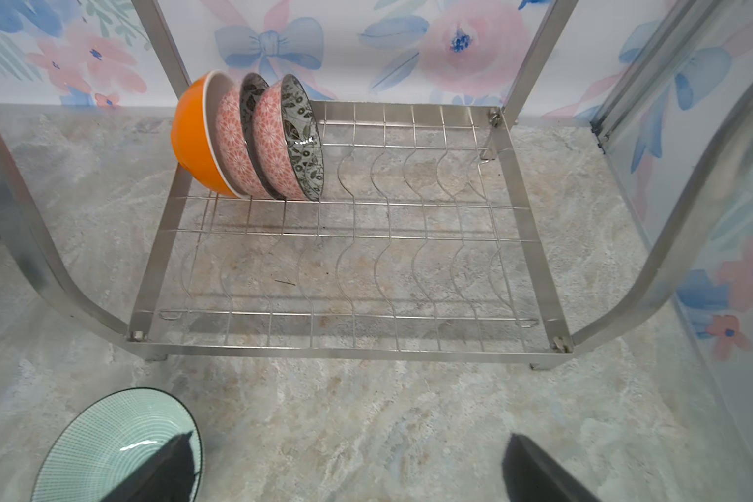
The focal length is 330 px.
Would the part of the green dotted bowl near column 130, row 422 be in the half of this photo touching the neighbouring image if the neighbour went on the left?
Yes.
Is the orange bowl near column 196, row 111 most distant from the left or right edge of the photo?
Right.
